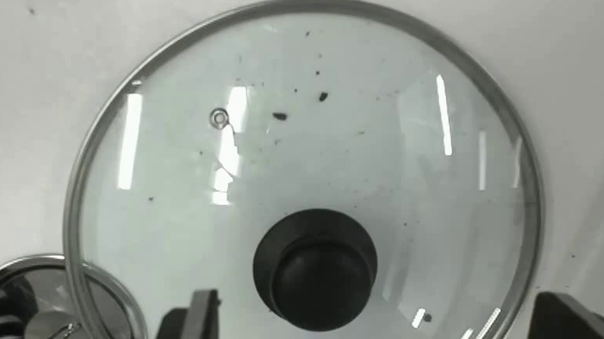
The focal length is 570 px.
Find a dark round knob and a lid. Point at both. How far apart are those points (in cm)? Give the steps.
Dark round knob: pixel (317, 258), depth ≈ 25.3 cm
Lid: pixel (307, 170), depth ≈ 30.1 cm
Offset in the image plane ≈ 4.5 cm
Depth offset = 30.1 - 25.3 = 4.8 cm
Distance = √(offset in the image plane² + depth offset²) = √(4.5² + 4.8²) = 6.6 cm
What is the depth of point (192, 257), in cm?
31.5
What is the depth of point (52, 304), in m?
0.320
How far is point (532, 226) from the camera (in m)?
0.311
